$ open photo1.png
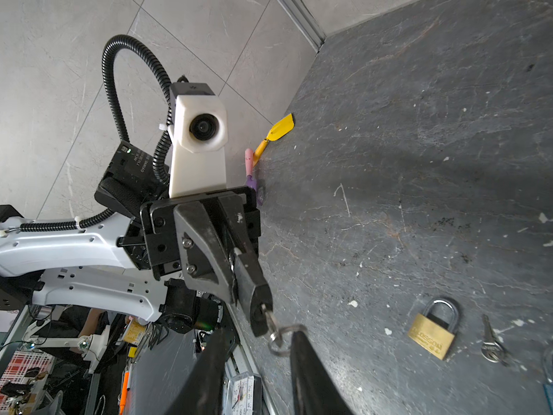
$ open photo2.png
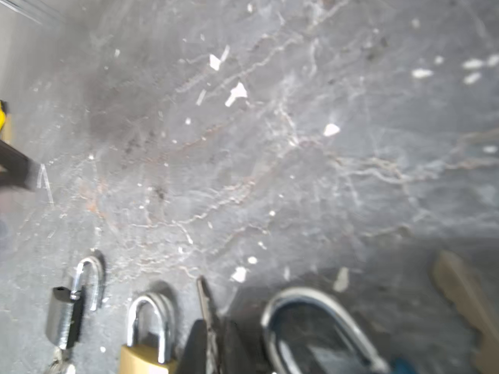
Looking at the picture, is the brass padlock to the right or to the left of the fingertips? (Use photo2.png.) left
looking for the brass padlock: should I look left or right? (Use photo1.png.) right
